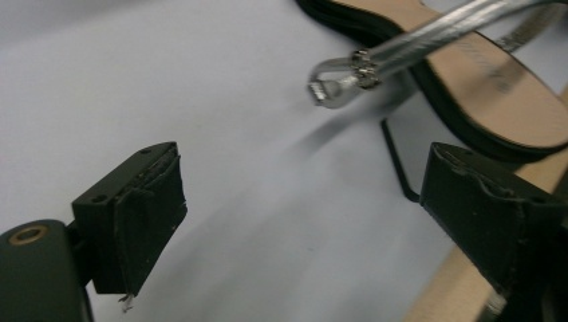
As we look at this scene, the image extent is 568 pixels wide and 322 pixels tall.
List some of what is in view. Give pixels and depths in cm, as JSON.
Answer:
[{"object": "sandal", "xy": [488, 81], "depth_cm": 11.7}]

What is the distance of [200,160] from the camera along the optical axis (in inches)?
5.45

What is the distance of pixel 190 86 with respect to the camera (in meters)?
0.160

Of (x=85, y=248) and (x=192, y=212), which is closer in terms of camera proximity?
(x=85, y=248)

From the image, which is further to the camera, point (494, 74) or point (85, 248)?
point (494, 74)

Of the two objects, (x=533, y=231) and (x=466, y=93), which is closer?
(x=533, y=231)

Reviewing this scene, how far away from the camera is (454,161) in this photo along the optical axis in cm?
8.3

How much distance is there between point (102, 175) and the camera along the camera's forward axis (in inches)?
5.05

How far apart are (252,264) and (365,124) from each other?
0.319 ft

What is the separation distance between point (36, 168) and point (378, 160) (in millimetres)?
161

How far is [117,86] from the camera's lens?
0.153m

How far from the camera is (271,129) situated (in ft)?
0.502

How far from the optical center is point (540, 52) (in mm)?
224

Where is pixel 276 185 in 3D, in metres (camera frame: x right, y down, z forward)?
(-0.003, 0.012, 0.137)

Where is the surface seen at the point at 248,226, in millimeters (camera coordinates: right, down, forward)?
(-15, 28, 126)

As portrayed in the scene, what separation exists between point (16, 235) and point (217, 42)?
0.487ft

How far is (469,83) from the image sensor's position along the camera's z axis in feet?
0.376

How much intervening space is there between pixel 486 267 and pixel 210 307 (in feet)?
0.302
